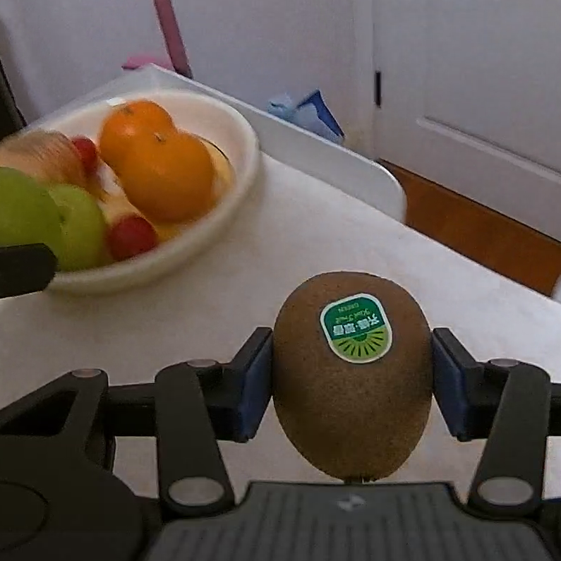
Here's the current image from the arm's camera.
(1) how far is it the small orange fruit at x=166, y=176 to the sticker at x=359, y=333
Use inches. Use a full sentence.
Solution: The small orange fruit at x=166, y=176 and the sticker at x=359, y=333 sit about 9 in from each other.
